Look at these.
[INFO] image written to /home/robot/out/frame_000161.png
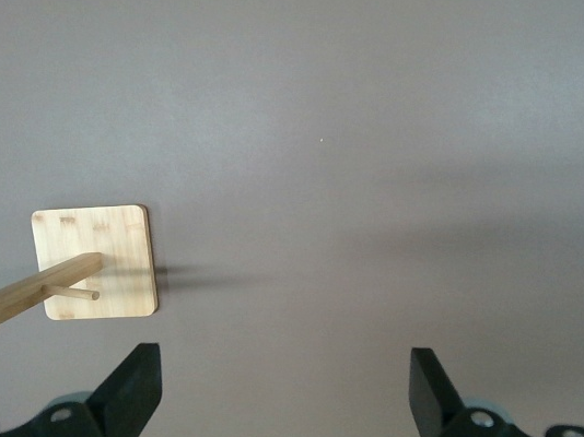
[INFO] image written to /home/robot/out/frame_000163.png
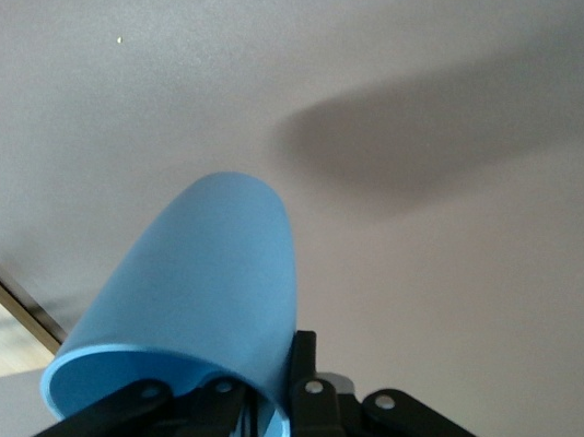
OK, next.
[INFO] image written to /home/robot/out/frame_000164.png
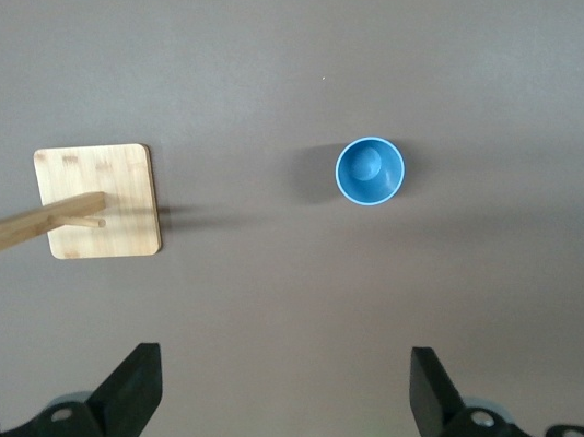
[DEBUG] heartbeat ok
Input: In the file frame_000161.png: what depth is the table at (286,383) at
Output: ~62.9 centimetres
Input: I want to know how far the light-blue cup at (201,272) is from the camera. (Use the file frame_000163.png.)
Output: ~13.5 centimetres
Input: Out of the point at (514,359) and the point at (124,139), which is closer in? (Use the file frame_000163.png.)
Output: the point at (124,139)
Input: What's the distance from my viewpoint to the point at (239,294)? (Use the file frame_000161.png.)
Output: ~61.3 centimetres
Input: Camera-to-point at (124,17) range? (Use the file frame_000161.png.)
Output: ~56.3 centimetres
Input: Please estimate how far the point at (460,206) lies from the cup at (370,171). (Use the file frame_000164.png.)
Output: ~14.0 centimetres
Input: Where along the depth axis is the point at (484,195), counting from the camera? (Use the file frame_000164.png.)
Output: ~58.4 centimetres
